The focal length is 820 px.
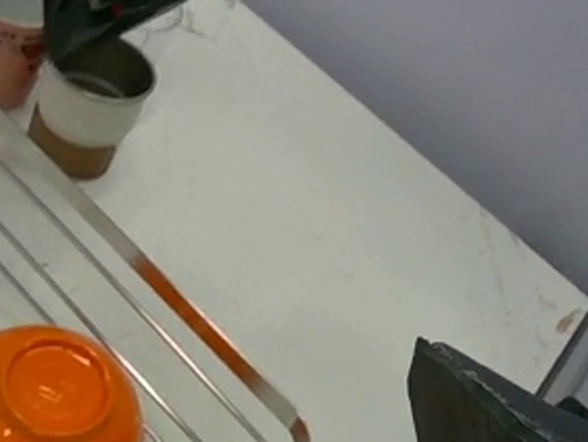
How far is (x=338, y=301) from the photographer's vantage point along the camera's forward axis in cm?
61.1

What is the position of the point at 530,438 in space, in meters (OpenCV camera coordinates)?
(0.029, 0.027, 0.101)

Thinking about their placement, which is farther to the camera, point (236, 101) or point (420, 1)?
point (420, 1)

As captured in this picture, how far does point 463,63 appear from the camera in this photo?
803mm

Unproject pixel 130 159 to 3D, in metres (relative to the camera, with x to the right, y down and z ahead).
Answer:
(-0.125, -0.046, 0.612)

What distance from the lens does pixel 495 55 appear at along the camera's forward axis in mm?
784

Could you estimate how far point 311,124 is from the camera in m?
0.747

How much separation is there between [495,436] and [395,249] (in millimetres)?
573

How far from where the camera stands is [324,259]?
634 millimetres

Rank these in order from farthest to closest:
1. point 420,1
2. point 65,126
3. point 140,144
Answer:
point 420,1 → point 140,144 → point 65,126

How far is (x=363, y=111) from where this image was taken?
31.41 inches

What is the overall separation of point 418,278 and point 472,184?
0.210m

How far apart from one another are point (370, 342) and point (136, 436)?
0.797 ft

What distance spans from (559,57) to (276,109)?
0.255 metres

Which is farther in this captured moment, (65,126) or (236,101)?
(236,101)

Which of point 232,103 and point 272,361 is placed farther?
point 232,103

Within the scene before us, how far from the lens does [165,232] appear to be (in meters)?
0.578

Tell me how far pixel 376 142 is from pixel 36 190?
0.340 metres

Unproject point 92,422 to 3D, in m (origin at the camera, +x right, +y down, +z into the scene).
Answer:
(-0.093, 0.093, 0.364)

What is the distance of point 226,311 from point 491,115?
380 mm

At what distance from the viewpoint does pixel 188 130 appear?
2.176 ft

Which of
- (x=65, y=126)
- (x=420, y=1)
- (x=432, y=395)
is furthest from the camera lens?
(x=420, y=1)

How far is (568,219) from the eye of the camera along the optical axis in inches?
31.81
